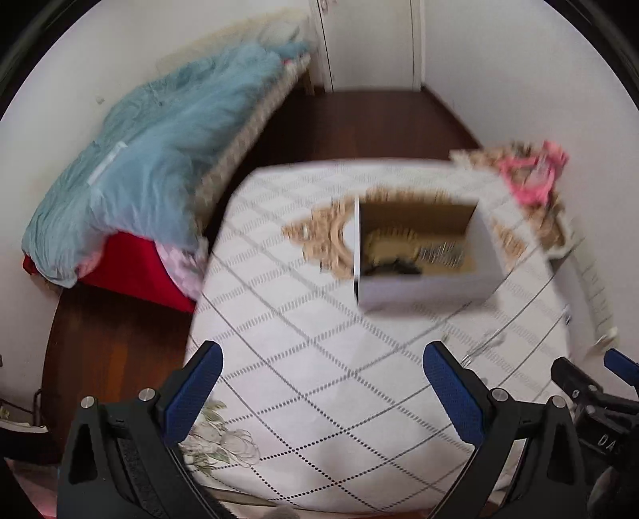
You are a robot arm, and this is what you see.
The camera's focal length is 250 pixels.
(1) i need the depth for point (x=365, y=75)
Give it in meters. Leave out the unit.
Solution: 1.72
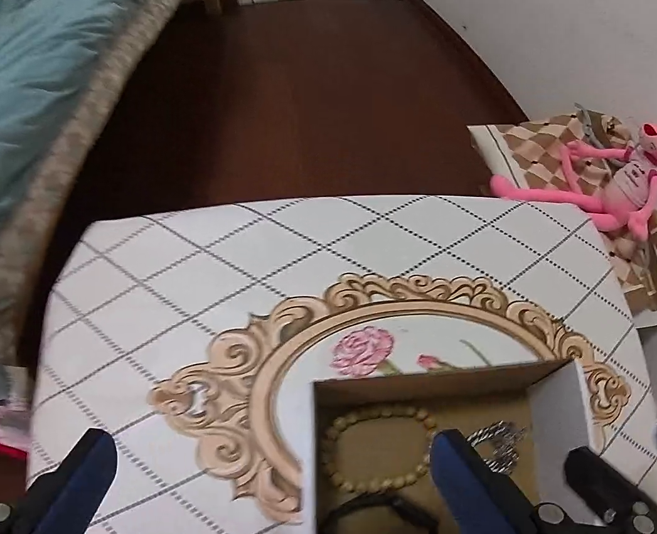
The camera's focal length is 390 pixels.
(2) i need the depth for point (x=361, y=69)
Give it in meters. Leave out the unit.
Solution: 1.33
